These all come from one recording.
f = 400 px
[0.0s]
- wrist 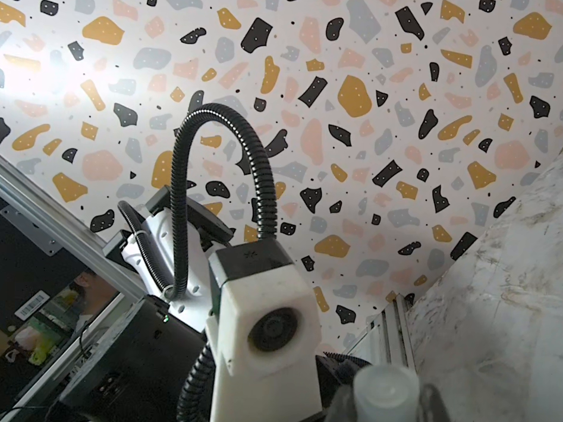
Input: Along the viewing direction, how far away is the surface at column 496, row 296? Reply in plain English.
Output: 47.5 cm.
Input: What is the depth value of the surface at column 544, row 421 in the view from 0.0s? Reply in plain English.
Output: Somewhere near 31.4 cm.
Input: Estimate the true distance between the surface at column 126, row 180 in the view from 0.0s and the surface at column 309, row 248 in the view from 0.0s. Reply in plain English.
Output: Roughly 32.8 cm.
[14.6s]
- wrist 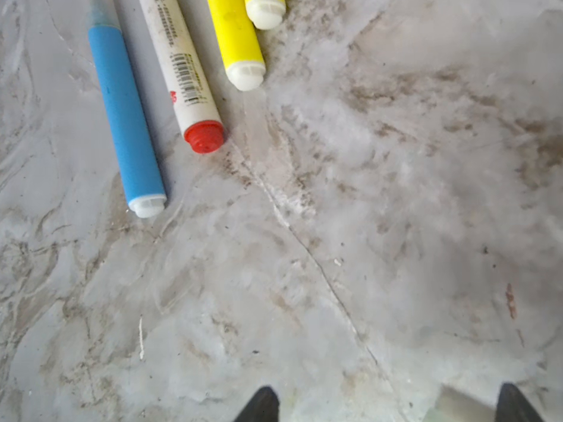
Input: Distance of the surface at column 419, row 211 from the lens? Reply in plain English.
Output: 12.7 cm or so.
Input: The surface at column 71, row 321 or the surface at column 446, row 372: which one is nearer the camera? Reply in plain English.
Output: Closer: the surface at column 446, row 372
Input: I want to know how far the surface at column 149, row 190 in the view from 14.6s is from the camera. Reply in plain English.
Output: 20.4 cm, roughly.
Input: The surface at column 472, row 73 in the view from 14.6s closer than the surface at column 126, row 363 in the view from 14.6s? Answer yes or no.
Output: Yes.
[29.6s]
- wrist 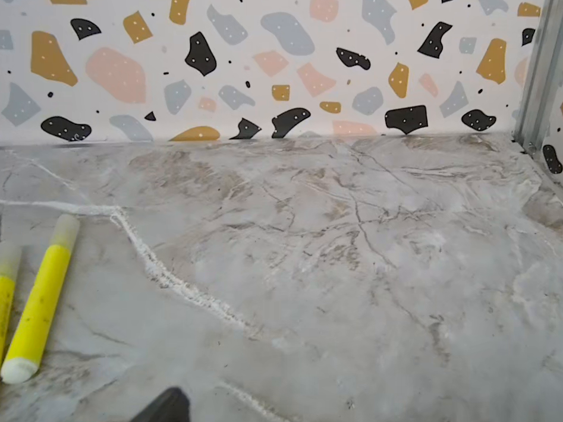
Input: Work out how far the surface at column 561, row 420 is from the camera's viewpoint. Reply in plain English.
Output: Roughly 19.6 cm from the viewpoint.
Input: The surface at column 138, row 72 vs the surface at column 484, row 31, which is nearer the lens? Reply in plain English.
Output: Looks like the surface at column 484, row 31.
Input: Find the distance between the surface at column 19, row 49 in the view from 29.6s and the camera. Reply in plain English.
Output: I'd say 48.8 cm.
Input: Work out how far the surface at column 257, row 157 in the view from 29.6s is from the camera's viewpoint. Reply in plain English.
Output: The depth is 44.6 cm.
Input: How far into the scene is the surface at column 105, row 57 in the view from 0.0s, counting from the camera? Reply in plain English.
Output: Roughly 73.4 cm from the viewpoint.
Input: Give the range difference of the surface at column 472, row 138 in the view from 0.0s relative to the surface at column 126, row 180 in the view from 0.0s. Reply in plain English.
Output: -13.7 cm.
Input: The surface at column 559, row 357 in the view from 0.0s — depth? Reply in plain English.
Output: Around 33.5 cm.
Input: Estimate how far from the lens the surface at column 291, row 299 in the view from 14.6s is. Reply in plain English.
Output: Its depth is about 16.2 cm.
